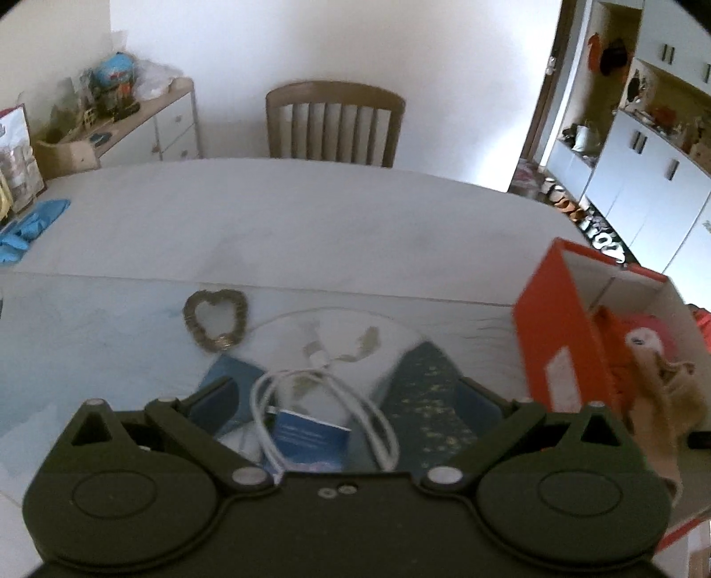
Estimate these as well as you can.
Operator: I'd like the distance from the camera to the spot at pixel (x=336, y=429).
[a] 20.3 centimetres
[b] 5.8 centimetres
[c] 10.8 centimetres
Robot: [a]
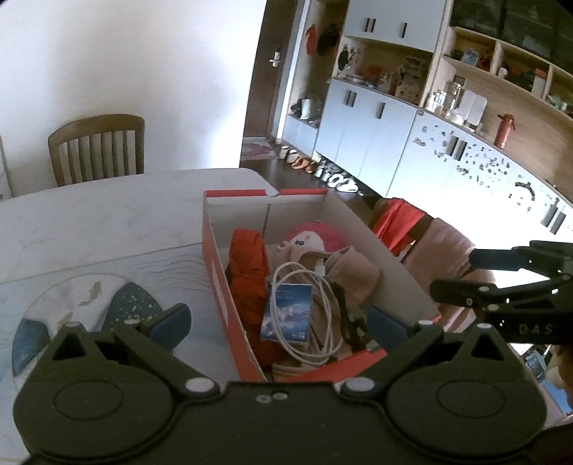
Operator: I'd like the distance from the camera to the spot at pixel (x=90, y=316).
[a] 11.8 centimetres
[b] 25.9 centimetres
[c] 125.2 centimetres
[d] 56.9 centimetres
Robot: [b]
